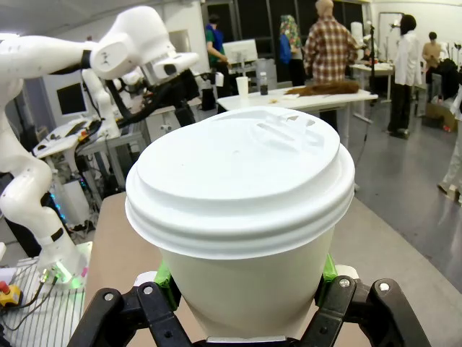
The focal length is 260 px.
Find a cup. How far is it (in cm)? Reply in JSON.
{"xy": [242, 81], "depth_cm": 191.8}
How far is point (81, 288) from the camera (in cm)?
72.1
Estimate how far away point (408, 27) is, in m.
2.42
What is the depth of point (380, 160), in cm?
272.9
